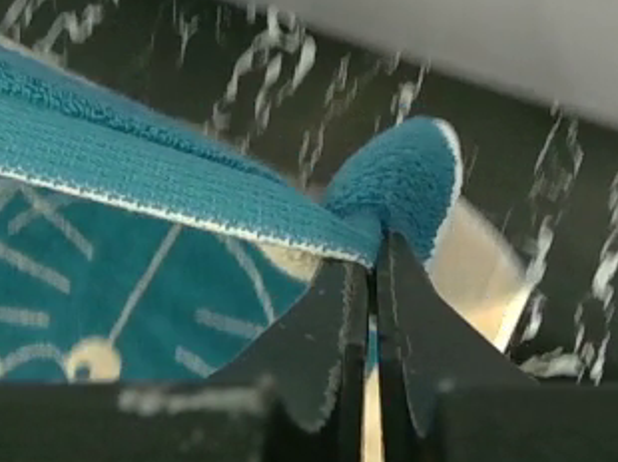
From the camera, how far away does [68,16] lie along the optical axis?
1.584 feet

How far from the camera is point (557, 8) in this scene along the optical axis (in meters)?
0.32

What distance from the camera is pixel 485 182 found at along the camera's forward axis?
1.322ft

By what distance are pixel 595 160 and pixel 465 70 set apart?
85 millimetres

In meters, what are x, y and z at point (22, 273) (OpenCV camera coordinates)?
(-0.154, 0.022, 0.442)

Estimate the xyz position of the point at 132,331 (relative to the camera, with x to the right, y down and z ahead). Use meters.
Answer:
(-0.090, 0.051, 0.419)

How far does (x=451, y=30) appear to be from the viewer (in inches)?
15.06

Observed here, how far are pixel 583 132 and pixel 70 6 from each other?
31.6 cm

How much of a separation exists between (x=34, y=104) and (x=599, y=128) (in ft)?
1.08

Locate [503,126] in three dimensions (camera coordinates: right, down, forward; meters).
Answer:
(0.104, -0.056, 0.408)

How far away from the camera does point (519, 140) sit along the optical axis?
15.92 inches

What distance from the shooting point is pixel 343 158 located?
42.2 cm

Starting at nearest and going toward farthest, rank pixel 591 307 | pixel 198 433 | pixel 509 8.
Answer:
pixel 198 433 → pixel 509 8 → pixel 591 307

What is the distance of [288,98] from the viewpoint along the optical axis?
438 millimetres

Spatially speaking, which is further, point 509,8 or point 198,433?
point 509,8

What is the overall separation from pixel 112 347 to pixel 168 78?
0.15 m

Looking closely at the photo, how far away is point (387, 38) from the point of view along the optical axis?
42.5 cm

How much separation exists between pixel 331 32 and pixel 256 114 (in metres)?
0.07

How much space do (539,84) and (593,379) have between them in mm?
150

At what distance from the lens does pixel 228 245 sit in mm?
420

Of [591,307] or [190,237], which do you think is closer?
[591,307]

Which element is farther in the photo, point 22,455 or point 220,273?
point 220,273

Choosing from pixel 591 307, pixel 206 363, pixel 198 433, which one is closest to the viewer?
pixel 198 433
